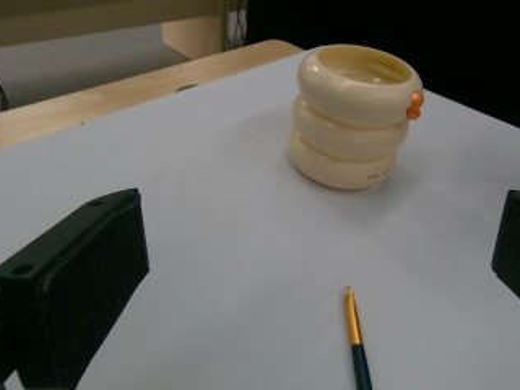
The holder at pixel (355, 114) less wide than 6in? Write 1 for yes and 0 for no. 1
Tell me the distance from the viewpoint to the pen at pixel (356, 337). 21.1cm.
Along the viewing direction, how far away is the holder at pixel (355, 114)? 26.3cm.
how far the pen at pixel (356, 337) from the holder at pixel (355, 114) 15.5cm.
